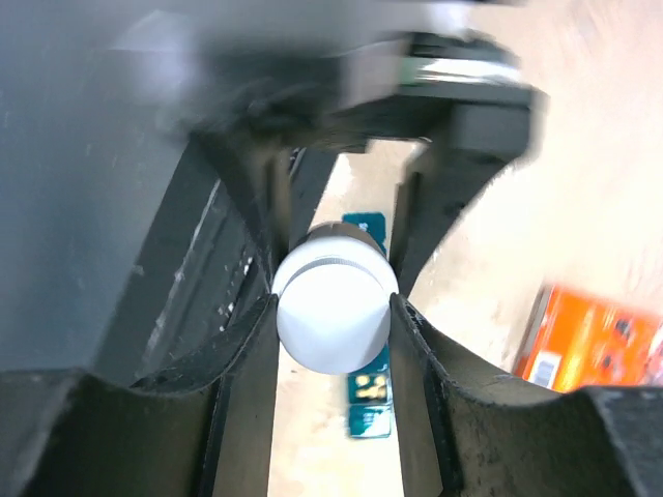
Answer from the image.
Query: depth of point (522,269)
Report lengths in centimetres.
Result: The depth is 37.5cm.
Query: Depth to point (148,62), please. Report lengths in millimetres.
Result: It's about 427mm away.
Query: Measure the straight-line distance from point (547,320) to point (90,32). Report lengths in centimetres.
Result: ~54.6cm
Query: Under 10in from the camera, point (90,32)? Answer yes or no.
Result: no
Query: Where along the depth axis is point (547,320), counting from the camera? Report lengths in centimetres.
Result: Maybe 34.6cm.
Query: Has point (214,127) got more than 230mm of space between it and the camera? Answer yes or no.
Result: no
